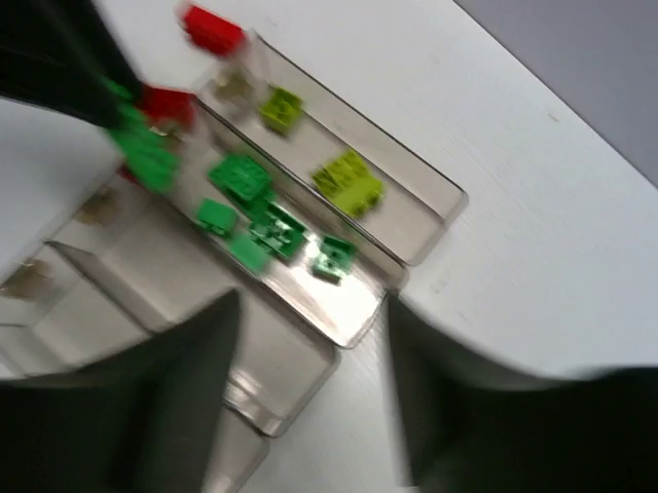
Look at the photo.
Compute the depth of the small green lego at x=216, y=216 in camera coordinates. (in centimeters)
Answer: 33.2 centimeters
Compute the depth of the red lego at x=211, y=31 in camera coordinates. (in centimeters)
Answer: 37.8 centimeters
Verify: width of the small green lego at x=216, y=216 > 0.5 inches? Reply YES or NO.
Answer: YES
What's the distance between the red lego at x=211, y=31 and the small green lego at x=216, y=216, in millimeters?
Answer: 187 millimeters
